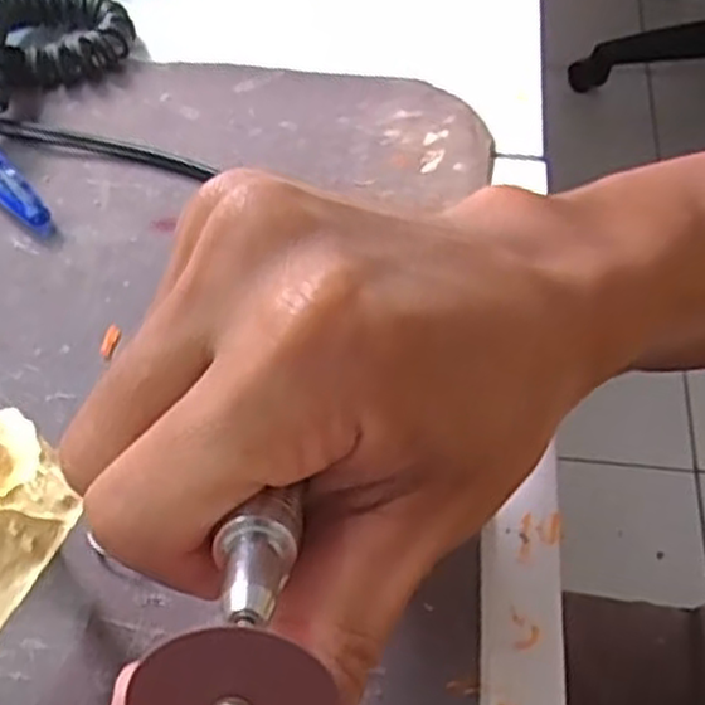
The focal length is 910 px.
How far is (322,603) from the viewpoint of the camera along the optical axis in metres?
0.142

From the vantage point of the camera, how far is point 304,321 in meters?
0.134

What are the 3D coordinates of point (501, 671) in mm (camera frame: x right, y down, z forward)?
(35, 77, 218)

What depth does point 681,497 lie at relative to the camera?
1074 millimetres

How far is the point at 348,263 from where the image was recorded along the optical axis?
14.5 centimetres

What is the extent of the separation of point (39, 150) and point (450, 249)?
204mm

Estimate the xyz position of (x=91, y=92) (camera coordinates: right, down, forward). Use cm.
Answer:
(-10.0, -9.8, 34.5)

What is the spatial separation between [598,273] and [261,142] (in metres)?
0.158

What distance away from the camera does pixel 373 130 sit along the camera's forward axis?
332mm

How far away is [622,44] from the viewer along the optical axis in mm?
1466

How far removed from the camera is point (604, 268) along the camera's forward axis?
0.702ft

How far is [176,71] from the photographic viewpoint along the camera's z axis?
34.9 centimetres

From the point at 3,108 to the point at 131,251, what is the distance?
77 millimetres

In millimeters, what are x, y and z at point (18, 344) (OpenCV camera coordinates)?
(-102, -2, 271)

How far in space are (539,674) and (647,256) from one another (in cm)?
10.5

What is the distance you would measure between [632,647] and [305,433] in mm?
344

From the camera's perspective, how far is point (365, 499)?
0.512 feet
